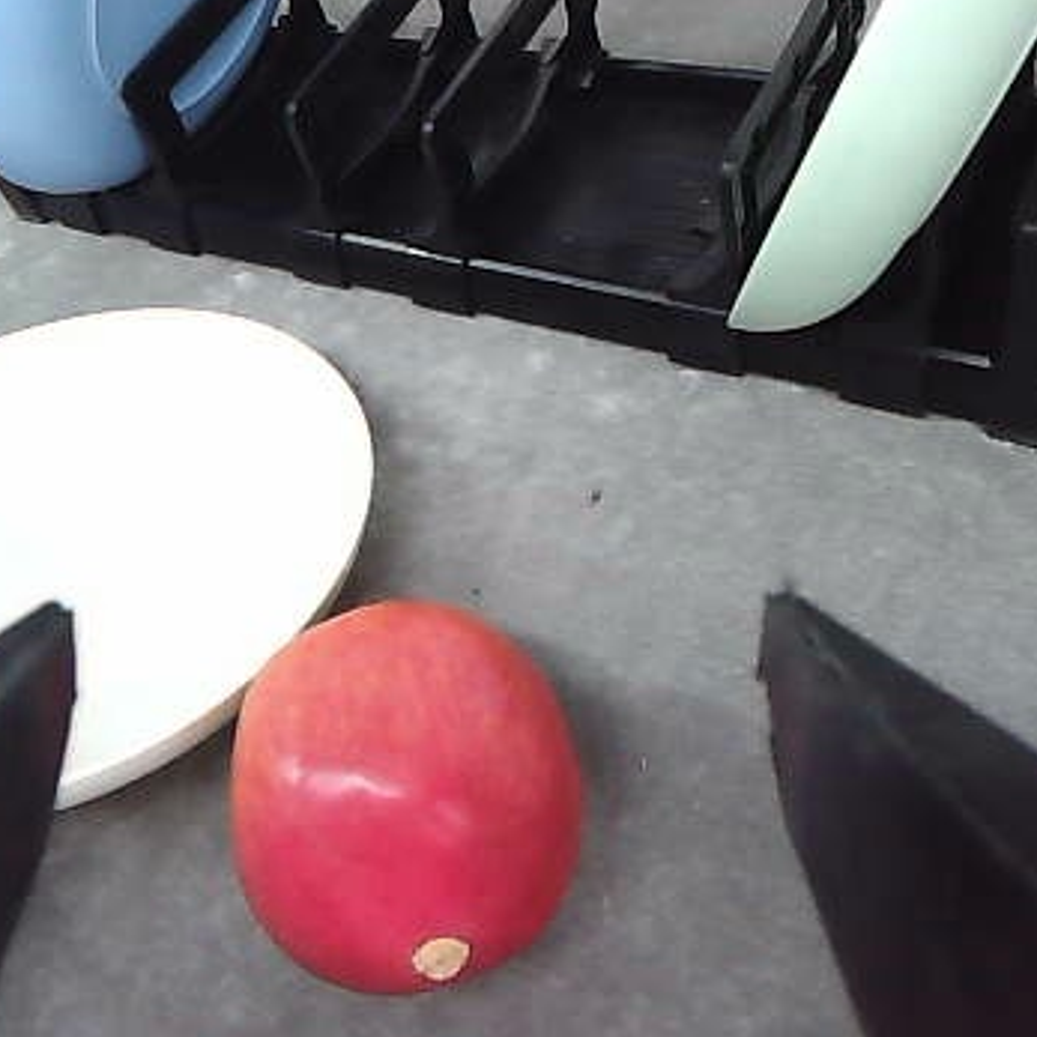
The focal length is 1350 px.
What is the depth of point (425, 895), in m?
0.264
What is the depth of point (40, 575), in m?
0.421
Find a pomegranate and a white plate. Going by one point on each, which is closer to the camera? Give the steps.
Pomegranate: at (404, 778), depth ≈ 26.7 cm
White plate: at (159, 470), depth ≈ 43.6 cm
Compare the depths: 26.7 < 43.6
Closer: pomegranate
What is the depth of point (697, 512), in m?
0.364
